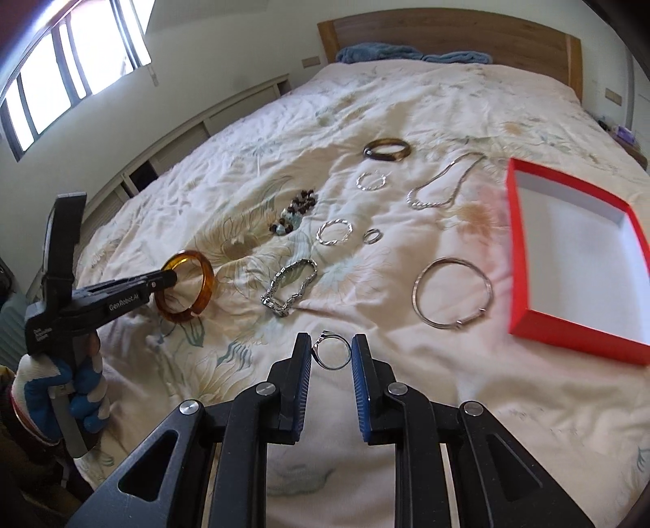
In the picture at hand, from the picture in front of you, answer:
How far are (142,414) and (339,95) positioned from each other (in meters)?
0.969

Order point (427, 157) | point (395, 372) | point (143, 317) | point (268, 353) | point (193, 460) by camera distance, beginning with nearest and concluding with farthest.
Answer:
point (193, 460), point (395, 372), point (268, 353), point (143, 317), point (427, 157)

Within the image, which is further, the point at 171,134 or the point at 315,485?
the point at 171,134

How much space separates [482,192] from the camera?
0.244 m

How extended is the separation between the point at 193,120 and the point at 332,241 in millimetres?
1582

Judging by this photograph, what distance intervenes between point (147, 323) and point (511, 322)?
34.1 cm

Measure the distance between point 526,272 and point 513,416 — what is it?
0.098 metres

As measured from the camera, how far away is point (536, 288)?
16.5cm

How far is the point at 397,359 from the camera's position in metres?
0.165

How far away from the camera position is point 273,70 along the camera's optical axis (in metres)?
1.507

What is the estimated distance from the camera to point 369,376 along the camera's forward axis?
0.279 ft

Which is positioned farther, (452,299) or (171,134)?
(171,134)

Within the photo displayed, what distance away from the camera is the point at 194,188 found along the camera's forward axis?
464 mm

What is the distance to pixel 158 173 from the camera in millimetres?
1141

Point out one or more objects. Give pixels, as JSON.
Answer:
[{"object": "dark bangle", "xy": [386, 150]}, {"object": "small silver ring", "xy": [333, 352]}, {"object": "silver link bracelet", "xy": [289, 287]}, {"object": "large thin silver hoop", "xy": [451, 293]}, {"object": "wooden headboard", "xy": [447, 32]}, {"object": "silver chain necklace", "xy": [442, 182]}]

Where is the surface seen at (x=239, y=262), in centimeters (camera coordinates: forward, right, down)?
(26.7, -10.2, -1.6)

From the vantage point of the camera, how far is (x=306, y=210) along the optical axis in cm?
31.2

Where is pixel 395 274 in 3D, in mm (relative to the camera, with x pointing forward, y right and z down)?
(211, 55, -2)
